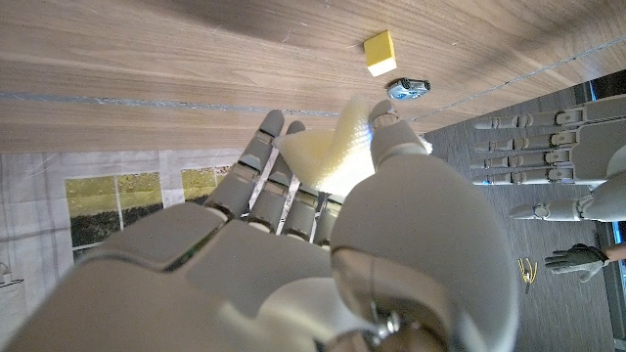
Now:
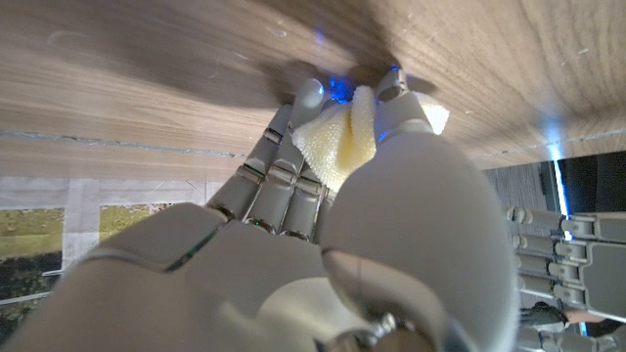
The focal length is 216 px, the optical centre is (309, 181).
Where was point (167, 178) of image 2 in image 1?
[225, 144]
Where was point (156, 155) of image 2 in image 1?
[228, 117]
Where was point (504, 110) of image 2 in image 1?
[482, 38]
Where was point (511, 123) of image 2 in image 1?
[495, 49]
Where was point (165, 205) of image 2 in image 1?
[224, 168]
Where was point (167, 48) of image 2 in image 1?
[268, 25]
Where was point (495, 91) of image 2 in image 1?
[467, 22]
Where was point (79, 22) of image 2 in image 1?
[234, 18]
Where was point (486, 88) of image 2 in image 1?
[459, 21]
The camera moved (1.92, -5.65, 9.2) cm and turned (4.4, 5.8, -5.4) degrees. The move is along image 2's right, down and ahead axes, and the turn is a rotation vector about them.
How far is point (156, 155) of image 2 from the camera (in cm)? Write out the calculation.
Same point in image 1: (228, 117)
Lens distortion: small
Corrected for the turn = (228, 117) rotated by (-4.4, -5.8, 5.4) degrees = (210, 124)
Parallax in x = 210 - 156 = 54 px
Pixels from centre = 210 - 309 = -99 px
Depth = (focal length * move right - pixels from centre * move ahead) / parallax = (216 * 1.92 - (-99) * 9.2) / 54 = (414.72 - (-910.8)) / 54 = 1325.52 / 54 = 24.5 cm
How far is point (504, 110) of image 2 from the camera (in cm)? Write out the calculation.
Same point in image 1: (482, 38)
Lens distortion: small, but non-square pixels can throw off triangulation
Depth: about 17.8 cm
